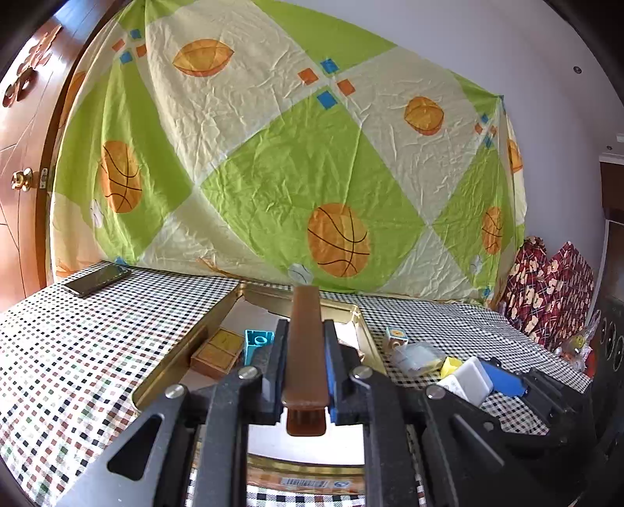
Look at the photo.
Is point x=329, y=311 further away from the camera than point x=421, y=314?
no
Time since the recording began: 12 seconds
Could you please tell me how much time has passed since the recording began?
12 seconds
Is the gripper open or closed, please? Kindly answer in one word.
closed
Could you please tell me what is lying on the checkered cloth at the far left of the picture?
a dark smartphone
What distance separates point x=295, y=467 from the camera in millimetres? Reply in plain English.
Looks like 102 millimeters.
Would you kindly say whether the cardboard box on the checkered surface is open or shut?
open
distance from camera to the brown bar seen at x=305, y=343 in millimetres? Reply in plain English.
The brown bar seen at x=305, y=343 sits about 101 millimeters away.
